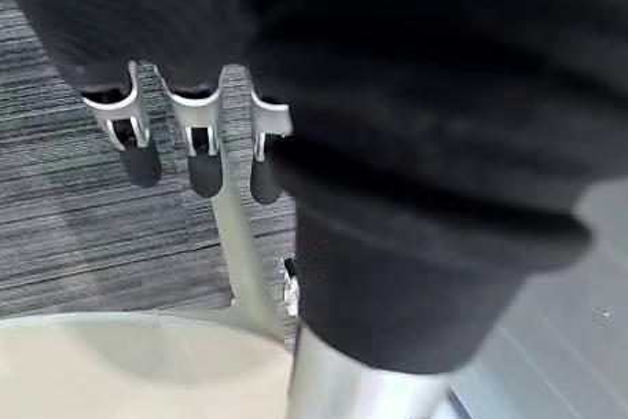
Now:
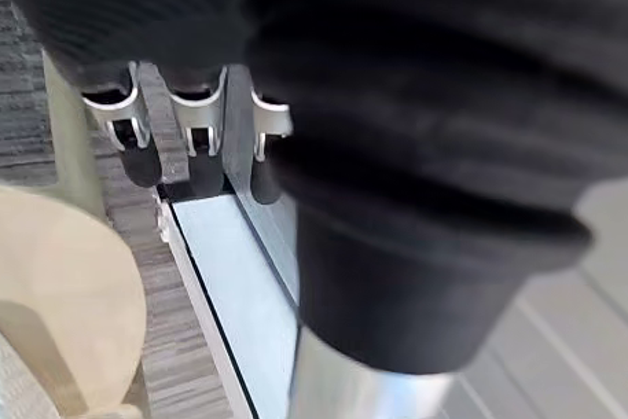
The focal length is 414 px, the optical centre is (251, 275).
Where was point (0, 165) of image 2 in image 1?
[151, 257]
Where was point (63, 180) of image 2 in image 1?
[240, 303]
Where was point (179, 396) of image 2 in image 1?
out of view
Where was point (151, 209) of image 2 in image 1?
[279, 284]
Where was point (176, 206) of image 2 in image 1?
hidden
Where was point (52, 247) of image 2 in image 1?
[232, 380]
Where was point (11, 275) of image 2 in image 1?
[192, 407]
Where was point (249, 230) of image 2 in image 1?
hidden
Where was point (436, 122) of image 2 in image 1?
on the gripper
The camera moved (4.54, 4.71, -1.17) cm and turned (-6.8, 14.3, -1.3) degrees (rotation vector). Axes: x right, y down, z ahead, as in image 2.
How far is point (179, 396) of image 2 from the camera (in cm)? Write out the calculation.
Same point in image 1: out of view, so can't triangulate
Estimated depth ≈ 132.4 cm
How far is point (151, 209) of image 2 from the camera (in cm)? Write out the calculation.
Same point in image 1: (279, 284)
Lens distortion: small
Without the rotation = (279, 284) rotated by (6.8, -14.3, 1.3) degrees = (175, 234)
Parallax in y = 234 - 209 = 25 px
Pixels from centre = 234 - 275 = -41 px
Depth = (focal length · move down - pixels from centre · move ahead) / parallax = (414 · 4.71 - (-41) · (-1.17)) / 25 = (1949.94 - 47.97) / 25 = 1901.97 / 25 = 76.1 cm
